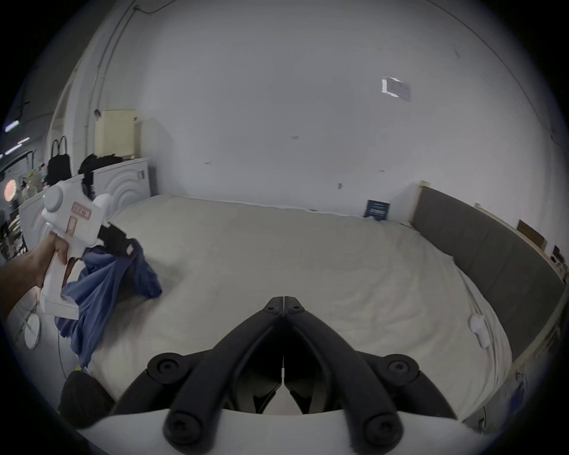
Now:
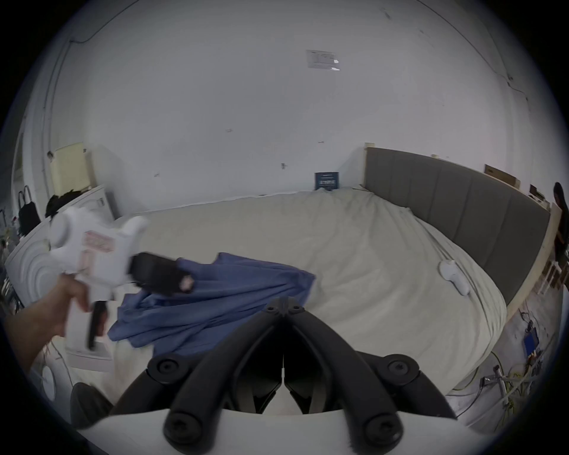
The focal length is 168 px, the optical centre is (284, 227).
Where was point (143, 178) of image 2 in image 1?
[193, 162]
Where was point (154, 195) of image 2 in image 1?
[200, 182]
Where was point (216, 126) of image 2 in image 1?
[280, 130]
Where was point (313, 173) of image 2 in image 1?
[366, 200]
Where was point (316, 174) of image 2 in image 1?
[369, 201]
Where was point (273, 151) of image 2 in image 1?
[333, 169]
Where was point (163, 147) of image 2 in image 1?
[220, 137]
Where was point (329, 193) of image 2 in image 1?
[380, 225]
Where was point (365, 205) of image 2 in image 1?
[413, 244]
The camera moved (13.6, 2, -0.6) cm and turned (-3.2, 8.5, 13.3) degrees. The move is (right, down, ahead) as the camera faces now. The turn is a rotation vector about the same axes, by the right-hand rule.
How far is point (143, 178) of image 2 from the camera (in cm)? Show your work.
Match in image 1: (193, 162)
Lens distortion: too large to triangulate
Depth by eye ~ 101.4 cm
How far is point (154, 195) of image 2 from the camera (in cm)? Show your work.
Match in image 1: (200, 182)
Lens distortion: too large to triangulate
Depth by eye ~ 109.6 cm
